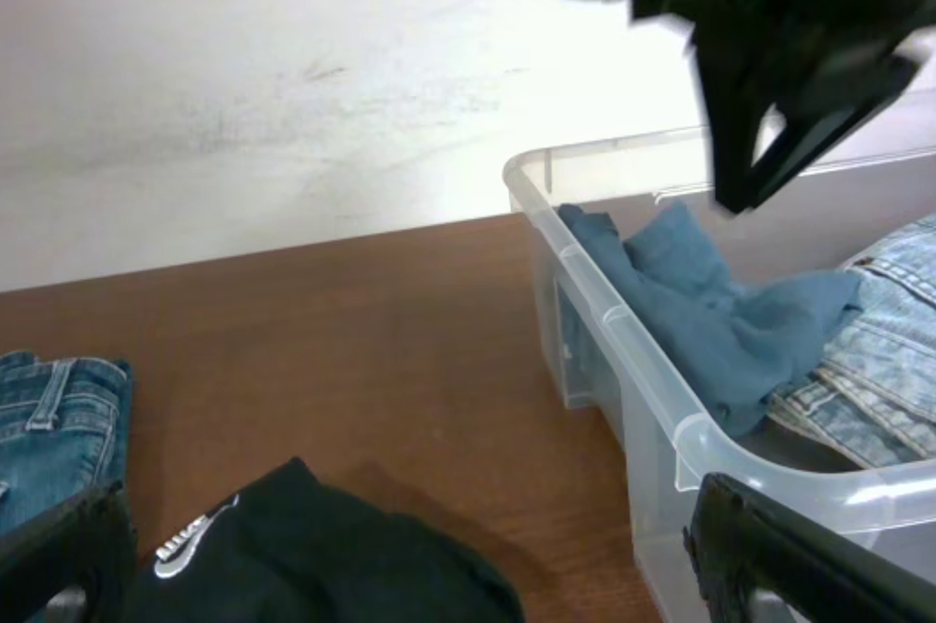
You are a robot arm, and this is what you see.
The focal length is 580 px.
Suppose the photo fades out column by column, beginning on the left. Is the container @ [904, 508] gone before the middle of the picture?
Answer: no
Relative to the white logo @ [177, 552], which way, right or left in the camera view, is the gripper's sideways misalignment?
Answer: right
